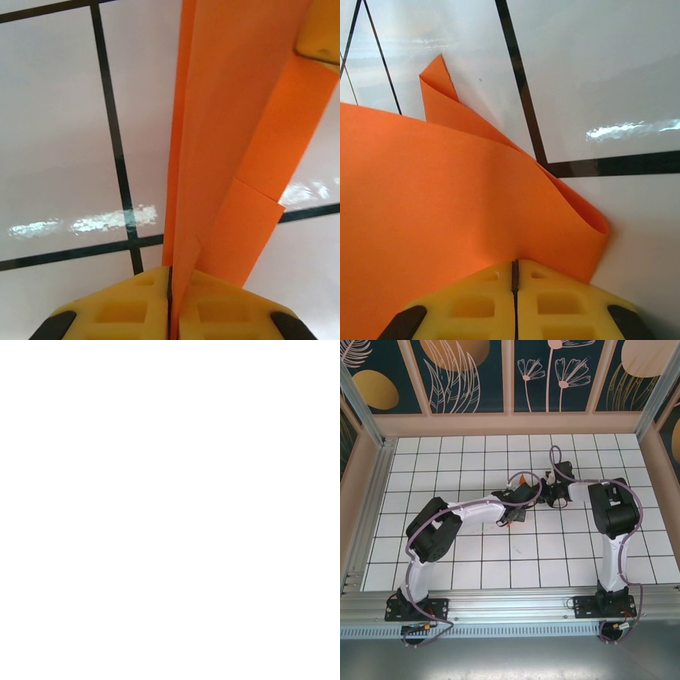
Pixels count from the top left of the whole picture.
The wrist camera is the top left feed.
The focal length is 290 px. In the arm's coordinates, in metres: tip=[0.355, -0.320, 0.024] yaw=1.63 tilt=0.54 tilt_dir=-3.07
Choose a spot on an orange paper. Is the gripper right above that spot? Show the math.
Orange paper: at (229, 130)
Spot straight below the gripper: (173, 269)
Error right in the picture: about 0.017 m
Error up in the picture: about 0.047 m
Picture right, in the arm's axes = (cos(yaw), sin(yaw)) = (cos(1.63), sin(1.63)) = (-0.059, 0.998)
Picture up, in the arm's axes = (-sin(yaw), cos(yaw)) = (-0.998, -0.059)
Move = error right * picture right + error up * picture up = 0.017 * (-0.059, 0.998) + 0.047 * (-0.998, -0.059) = (-0.048, 0.014) m
New position = tip + move = (0.355, -0.320) + (-0.048, 0.014) = (0.307, -0.306) m
Length of the move = sqrt((-0.048)^2 + 0.014^2) = 0.050 m
Lined up (within 0.02 m)? 0.050 >= 0.02, so no
